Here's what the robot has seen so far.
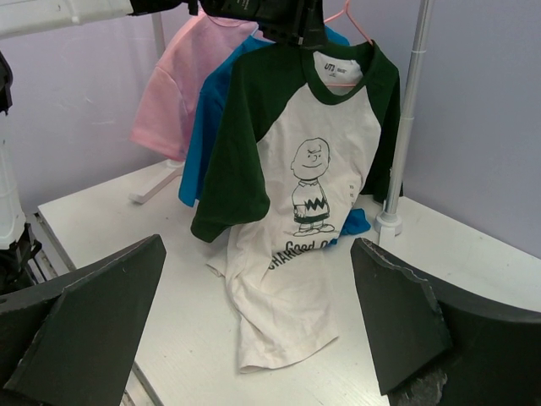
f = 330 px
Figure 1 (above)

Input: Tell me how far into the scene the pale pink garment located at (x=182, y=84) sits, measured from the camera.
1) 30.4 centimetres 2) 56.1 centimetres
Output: 2
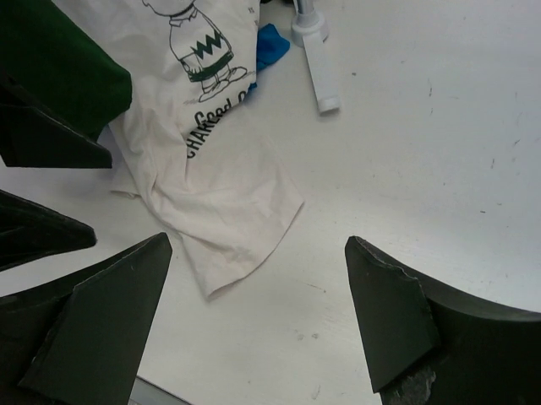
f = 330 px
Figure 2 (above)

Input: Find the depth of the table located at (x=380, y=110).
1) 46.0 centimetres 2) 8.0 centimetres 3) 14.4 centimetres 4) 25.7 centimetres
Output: 1
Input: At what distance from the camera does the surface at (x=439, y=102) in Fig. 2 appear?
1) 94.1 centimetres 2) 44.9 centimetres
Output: 2
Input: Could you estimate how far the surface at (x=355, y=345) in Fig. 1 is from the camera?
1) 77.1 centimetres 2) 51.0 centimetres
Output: 2
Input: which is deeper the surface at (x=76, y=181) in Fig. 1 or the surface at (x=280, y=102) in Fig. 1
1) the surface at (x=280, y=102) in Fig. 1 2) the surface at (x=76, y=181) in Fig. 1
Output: 2
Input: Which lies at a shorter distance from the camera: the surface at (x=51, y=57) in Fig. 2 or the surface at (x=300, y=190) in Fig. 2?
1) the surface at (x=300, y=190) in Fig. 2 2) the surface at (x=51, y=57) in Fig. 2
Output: 2
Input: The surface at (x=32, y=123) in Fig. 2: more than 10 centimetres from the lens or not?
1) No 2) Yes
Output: 2
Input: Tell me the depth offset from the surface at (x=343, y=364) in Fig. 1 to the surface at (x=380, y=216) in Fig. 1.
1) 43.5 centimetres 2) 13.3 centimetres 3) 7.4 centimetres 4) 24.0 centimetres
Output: 4
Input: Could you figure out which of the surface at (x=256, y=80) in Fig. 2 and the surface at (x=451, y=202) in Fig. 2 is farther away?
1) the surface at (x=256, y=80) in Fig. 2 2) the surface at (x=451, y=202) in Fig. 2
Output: 1
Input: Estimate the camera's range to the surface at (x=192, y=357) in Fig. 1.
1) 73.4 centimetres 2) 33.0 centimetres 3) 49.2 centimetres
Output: 3
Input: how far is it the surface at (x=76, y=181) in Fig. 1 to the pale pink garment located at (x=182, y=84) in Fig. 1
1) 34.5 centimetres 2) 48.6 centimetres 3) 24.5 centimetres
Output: 2
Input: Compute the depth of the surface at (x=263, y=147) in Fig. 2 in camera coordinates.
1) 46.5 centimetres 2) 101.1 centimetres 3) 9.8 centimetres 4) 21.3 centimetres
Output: 1
